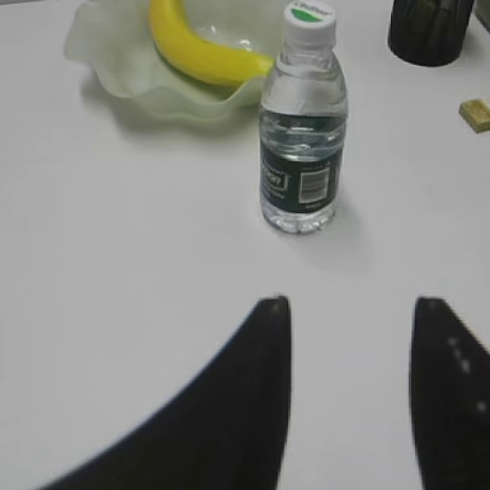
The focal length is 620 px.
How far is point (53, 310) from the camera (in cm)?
40.2
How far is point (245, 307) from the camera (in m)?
0.41
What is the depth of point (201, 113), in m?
0.50
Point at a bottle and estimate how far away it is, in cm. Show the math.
Pixel: (301, 122)
Opposite edges: (259, 116), (347, 116)
Span in the image = 347 - 259 = 88 px
Physical span: about 5.6 cm
Distance from the camera = focal length * physical span / span in the image = 620 * 5.6 / 88 = 39.5 cm
